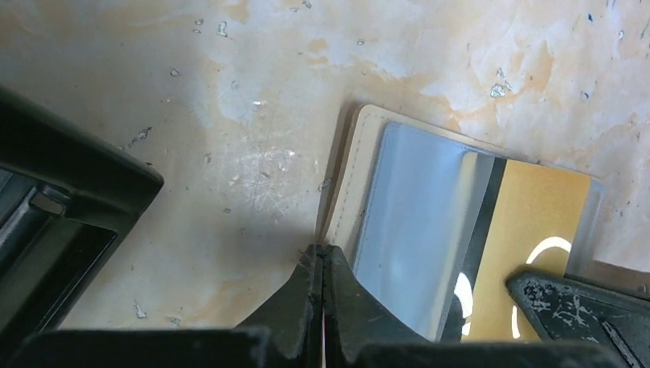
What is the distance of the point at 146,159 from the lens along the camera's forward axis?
0.401 feet

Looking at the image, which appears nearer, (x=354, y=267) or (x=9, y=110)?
(x=9, y=110)

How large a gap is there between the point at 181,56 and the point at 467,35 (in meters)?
0.107

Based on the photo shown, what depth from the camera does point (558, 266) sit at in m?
0.184

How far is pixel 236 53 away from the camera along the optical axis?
0.422 feet

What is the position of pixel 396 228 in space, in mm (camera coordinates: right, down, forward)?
(27, 17, 164)

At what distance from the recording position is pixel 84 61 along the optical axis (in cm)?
11.2

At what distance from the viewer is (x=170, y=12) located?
11.9 centimetres

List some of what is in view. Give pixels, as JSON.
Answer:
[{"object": "clear sleeve", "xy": [417, 221]}]

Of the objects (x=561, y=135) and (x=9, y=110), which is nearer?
(x=9, y=110)

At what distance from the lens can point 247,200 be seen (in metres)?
0.138

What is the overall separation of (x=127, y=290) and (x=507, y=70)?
0.164 metres

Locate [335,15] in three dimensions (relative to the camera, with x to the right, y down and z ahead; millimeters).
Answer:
(3, -54, 141)

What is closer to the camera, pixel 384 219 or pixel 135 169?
pixel 135 169

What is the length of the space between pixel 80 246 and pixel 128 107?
46 millimetres

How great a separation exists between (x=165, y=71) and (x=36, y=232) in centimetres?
6.0

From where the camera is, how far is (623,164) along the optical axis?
0.228 meters

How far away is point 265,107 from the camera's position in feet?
0.444
